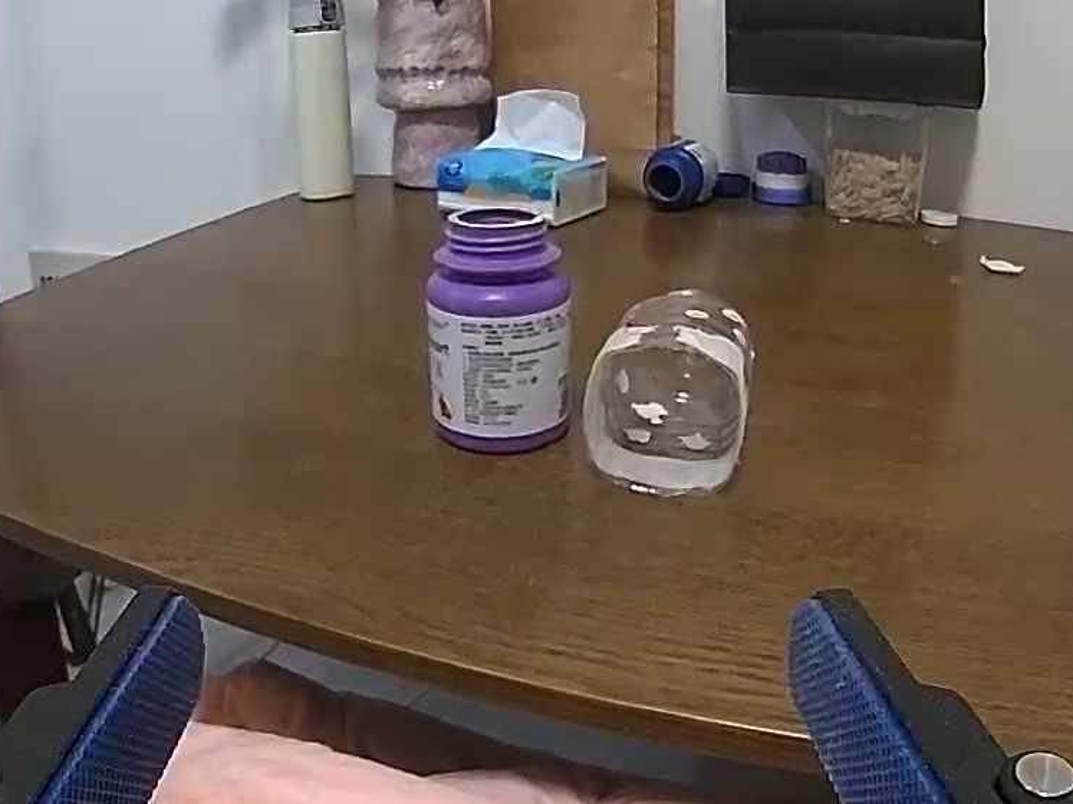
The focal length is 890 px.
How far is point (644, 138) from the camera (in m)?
0.910
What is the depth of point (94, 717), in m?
0.080
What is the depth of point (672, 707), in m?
0.238
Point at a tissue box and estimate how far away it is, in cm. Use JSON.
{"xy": [473, 180], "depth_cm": 82.6}
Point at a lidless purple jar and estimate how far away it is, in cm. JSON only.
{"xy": [496, 290], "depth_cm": 36.8}
